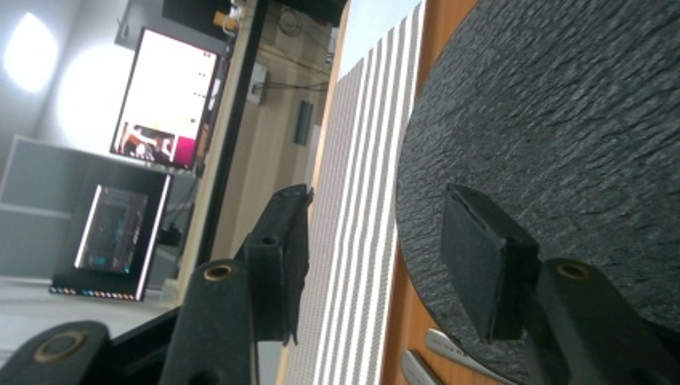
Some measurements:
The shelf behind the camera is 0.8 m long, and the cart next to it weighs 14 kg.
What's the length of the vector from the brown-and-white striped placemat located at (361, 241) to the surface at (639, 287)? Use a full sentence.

The actual distance between the brown-and-white striped placemat located at (361, 241) and the surface at (639, 287) is close to 0.227 meters.

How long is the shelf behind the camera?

0.8 m

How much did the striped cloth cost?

Can't tell from the photo.

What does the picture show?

A tilted view past a black gripper shows a round, dark, textured slab and a striped mat on a wooden table, with screens on a desk in the background.

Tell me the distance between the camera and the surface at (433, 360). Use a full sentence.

Looking through the camera, the surface at (433, 360) is about 0.209 meters away.

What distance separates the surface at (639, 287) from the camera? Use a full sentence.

The surface at (639, 287) sits 0.117 meters from the camera.

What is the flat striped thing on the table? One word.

Placemat

